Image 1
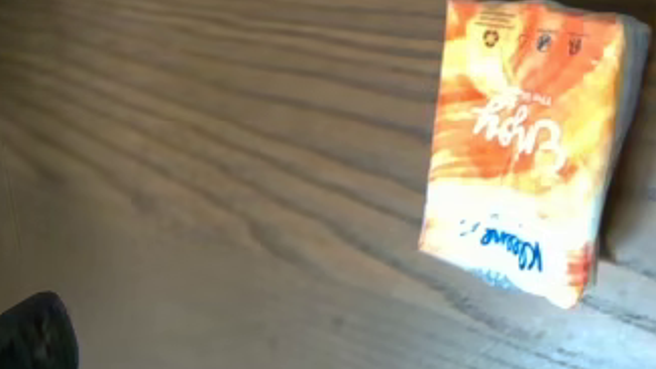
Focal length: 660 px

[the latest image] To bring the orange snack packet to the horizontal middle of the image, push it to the left.
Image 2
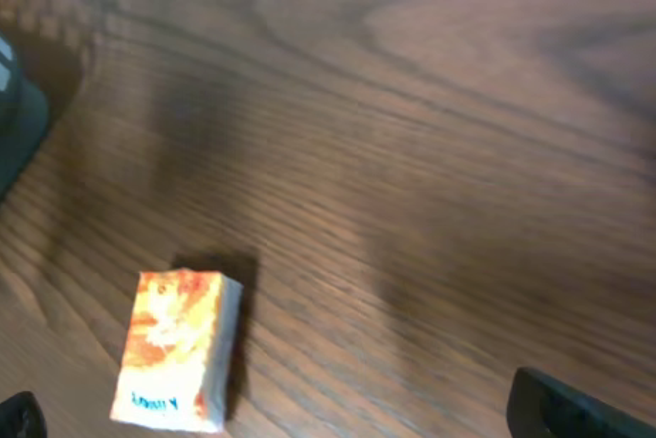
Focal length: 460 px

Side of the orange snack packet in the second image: left.
